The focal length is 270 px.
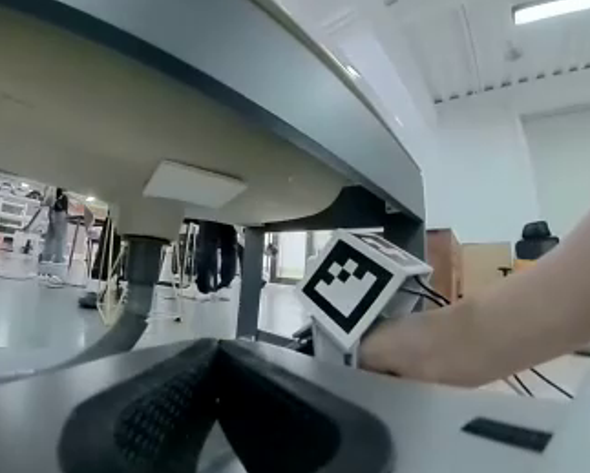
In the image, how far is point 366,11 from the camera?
191.2cm

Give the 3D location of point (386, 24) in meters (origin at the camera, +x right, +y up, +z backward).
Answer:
(0.917, 1.821, -2.104)

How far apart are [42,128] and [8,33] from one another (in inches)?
3.12

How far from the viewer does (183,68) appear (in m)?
0.103

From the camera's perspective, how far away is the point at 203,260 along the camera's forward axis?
2.129 metres

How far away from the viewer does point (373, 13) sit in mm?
1959

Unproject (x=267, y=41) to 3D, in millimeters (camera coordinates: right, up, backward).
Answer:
(-11, 116, -142)

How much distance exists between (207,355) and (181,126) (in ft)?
0.443

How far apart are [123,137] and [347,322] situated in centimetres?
19.9

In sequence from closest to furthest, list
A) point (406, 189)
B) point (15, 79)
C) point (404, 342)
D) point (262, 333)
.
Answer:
point (15, 79), point (404, 342), point (406, 189), point (262, 333)

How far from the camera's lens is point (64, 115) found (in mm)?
118

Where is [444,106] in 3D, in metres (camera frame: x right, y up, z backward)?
(2.107, 1.677, -3.499)

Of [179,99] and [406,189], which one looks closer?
[179,99]

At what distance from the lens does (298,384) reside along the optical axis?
7.9 cm

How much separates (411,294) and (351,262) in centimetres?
5.4

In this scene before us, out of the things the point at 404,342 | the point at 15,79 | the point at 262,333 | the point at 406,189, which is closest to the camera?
the point at 15,79

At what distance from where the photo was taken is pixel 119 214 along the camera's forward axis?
240 mm

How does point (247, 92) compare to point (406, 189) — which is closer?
point (247, 92)

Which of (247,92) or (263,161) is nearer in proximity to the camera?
(247,92)

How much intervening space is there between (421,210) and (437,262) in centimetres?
56.1

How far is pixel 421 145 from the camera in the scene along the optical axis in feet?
12.079

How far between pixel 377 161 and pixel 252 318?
0.458 m

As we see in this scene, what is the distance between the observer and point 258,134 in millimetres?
184
